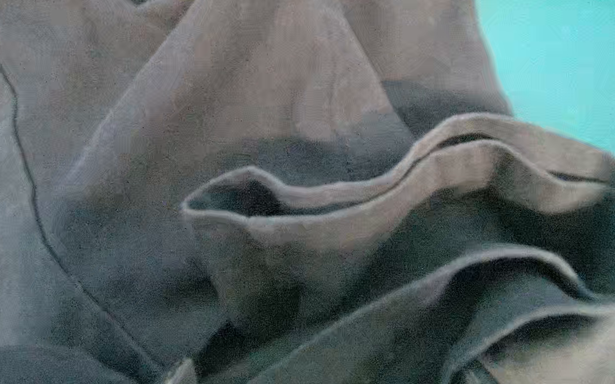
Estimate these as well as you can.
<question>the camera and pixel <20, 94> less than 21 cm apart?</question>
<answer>Yes.</answer>
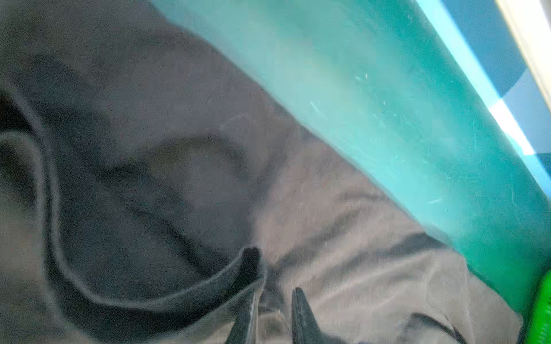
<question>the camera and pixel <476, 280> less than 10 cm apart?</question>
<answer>No.</answer>
